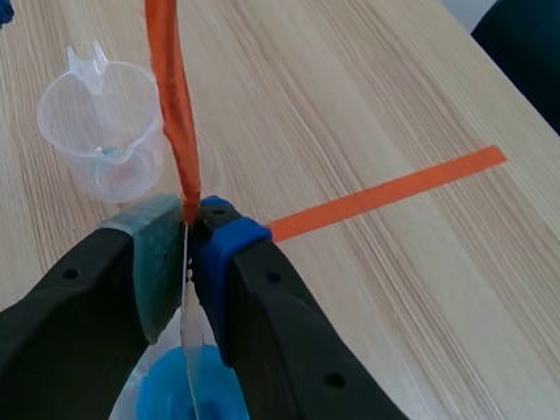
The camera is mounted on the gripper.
How far back from the lens is the surface at (x=476, y=61)? Roughly is fine. In camera coordinates, the surface at (x=476, y=61) has a depth of 543 millimeters.
How far apart, point to point, are the surface at (x=320, y=350) and the surface at (x=547, y=356)? Roughly is fine. The straight-line distance between the surface at (x=320, y=350) and the surface at (x=547, y=356) is 385 millimeters.
Next: the surface at (x=88, y=65) or the surface at (x=320, y=350), which is closer to the camera? Of the surface at (x=88, y=65) and the surface at (x=320, y=350), the camera is closer to the surface at (x=320, y=350).
How far is the surface at (x=548, y=183) to the surface at (x=88, y=65)? Roughly is fine. From the surface at (x=548, y=183) to the surface at (x=88, y=65) it is 407 millimeters.
In this picture, how far from the camera is the surface at (x=67, y=208)? Roughly is fine. Looking through the camera, the surface at (x=67, y=208) is about 429 millimeters away.
Which of the surface at (x=548, y=183) or the surface at (x=547, y=356) is the shorter distance from the camera? Between the surface at (x=548, y=183) and the surface at (x=547, y=356), the one closer to the camera is the surface at (x=547, y=356).
So how far away from us is the surface at (x=483, y=279) in this picture? Roughly is fine. The camera depth at the surface at (x=483, y=279) is 421 millimeters.
